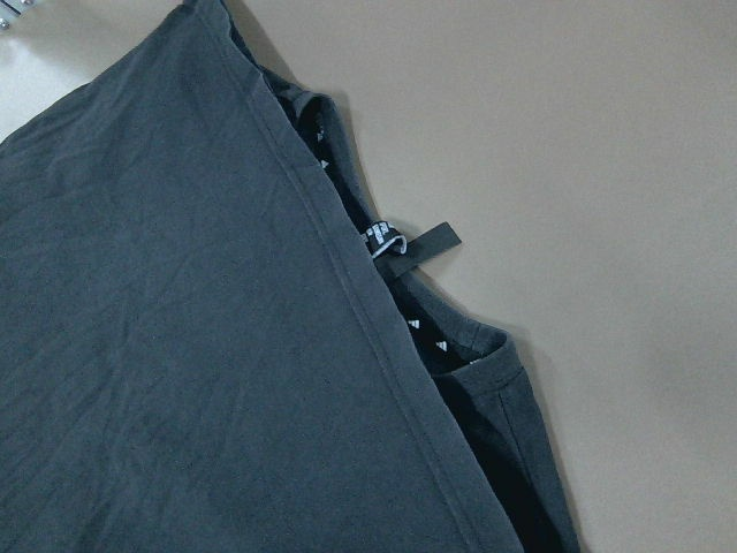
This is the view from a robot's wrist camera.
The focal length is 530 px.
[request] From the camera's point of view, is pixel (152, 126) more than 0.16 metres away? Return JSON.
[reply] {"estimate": true}
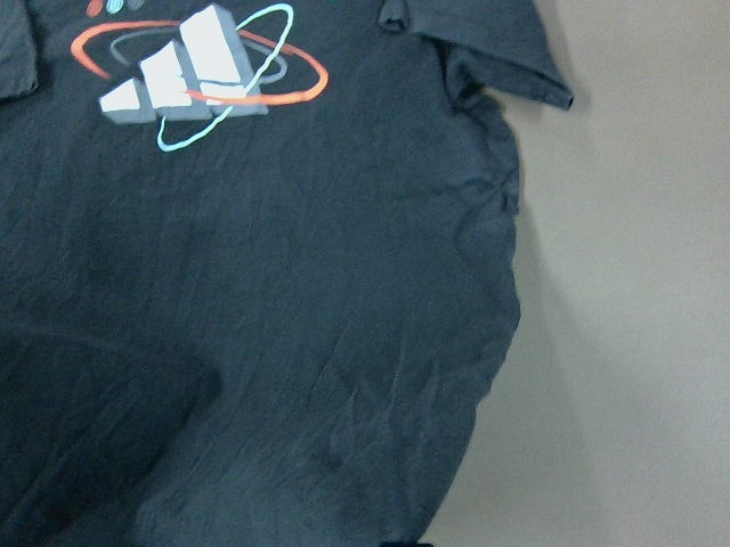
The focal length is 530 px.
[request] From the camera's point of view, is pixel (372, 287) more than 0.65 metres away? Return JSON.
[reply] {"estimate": false}
